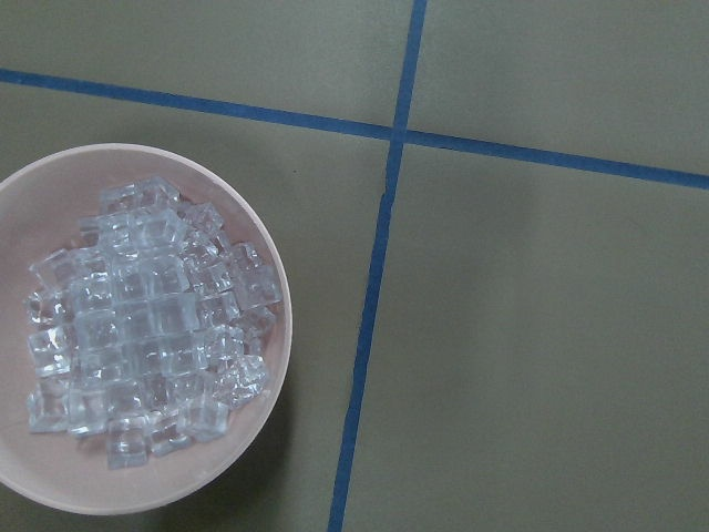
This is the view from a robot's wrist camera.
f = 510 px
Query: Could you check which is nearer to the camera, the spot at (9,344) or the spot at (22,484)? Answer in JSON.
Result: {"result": "spot at (22,484)"}
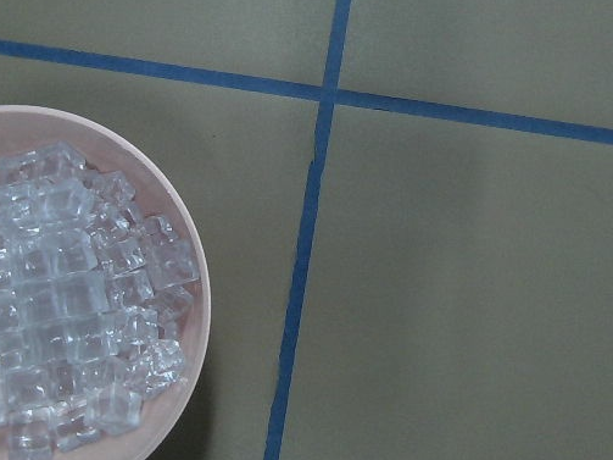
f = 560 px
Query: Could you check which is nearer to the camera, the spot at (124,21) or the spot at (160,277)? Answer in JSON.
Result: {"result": "spot at (160,277)"}
